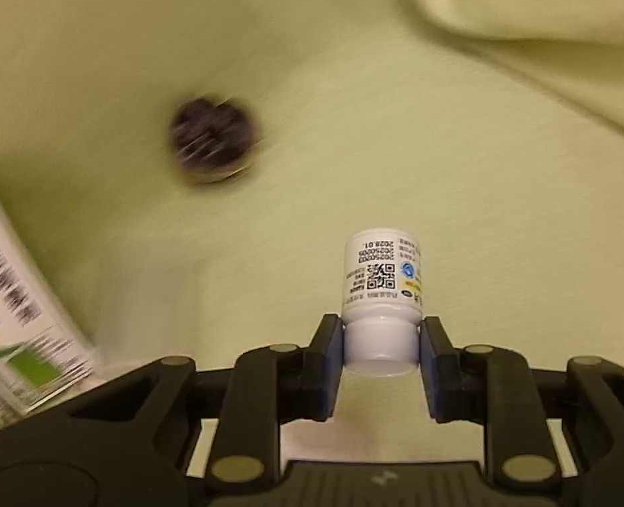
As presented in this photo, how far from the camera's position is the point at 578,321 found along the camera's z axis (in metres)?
0.224

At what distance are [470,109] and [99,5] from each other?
24.5cm

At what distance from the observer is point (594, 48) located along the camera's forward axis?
1.011 ft

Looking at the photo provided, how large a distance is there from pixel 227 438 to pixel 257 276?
186mm

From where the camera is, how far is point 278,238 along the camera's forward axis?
26.8 centimetres

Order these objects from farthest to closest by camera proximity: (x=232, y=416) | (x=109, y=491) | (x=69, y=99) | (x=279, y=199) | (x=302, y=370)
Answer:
(x=279, y=199)
(x=69, y=99)
(x=302, y=370)
(x=232, y=416)
(x=109, y=491)

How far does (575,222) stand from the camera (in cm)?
25.8

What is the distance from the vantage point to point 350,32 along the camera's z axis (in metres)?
0.341

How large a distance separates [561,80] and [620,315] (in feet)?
0.690

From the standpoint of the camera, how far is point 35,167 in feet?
0.698

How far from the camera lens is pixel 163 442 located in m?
0.073

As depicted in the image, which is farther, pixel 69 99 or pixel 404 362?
pixel 69 99

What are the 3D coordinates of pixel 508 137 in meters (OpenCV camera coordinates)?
(0.128, -0.076, 0.301)

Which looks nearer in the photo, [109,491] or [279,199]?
[109,491]

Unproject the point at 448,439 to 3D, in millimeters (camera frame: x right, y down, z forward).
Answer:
(57, 83, 202)

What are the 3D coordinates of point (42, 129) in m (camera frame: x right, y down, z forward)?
(-0.130, -0.054, 0.205)

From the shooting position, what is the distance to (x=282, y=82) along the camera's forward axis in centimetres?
31.9

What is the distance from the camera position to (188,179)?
0.288m

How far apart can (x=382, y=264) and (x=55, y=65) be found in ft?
0.573

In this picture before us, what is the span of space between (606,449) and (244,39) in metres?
0.282

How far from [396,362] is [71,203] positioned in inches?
7.93

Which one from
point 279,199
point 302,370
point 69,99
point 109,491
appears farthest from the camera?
point 279,199

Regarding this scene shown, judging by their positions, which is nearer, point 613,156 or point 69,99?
point 69,99
